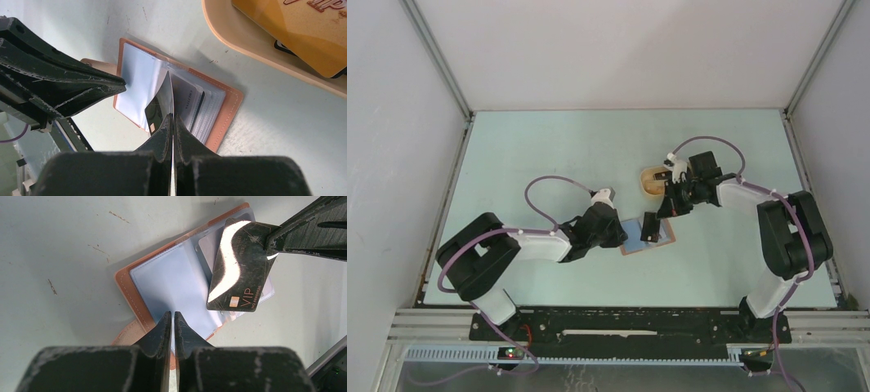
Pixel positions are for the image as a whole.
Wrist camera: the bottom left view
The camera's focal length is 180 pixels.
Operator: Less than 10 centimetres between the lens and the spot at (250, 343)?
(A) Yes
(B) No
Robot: (B) No
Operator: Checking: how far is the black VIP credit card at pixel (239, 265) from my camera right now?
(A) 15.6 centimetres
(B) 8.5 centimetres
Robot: (A) 15.6 centimetres
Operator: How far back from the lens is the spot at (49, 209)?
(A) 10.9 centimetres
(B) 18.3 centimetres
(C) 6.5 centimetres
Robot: (A) 10.9 centimetres
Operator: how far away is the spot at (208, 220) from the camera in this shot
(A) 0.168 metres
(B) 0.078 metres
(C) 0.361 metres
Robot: (A) 0.168 metres
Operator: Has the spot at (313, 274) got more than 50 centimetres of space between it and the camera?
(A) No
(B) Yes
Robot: (A) No
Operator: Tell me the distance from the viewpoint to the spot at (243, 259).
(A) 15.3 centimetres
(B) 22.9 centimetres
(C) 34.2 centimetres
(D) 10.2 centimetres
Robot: (A) 15.3 centimetres
